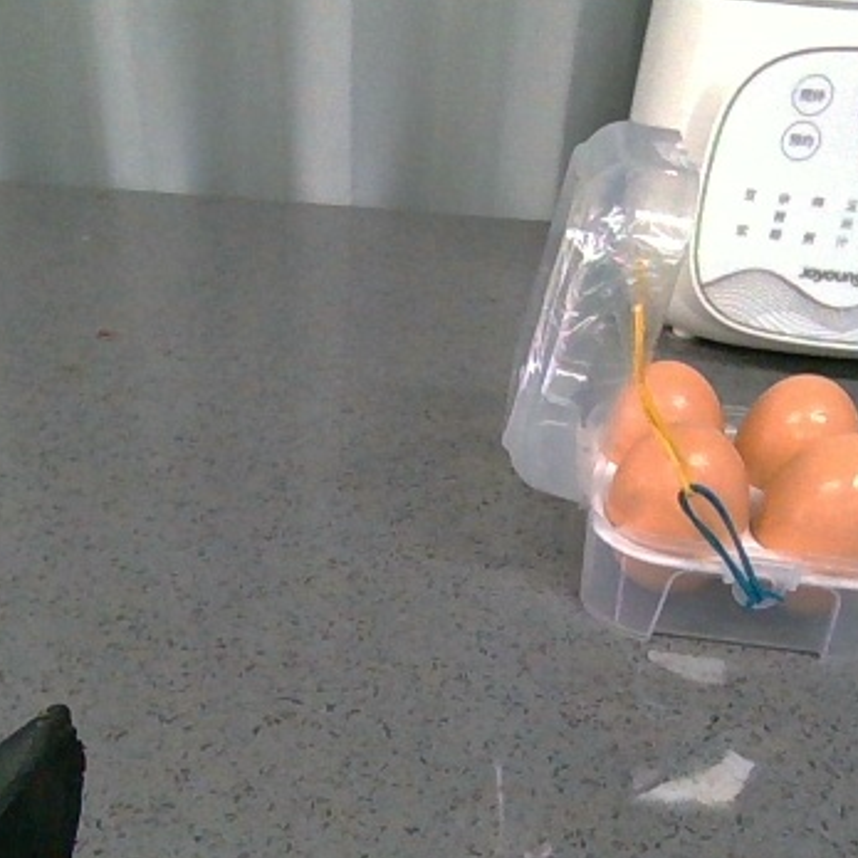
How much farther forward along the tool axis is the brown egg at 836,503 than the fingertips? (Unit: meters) ~0.181 m
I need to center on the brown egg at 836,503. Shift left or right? right
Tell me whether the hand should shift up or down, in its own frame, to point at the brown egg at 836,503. down
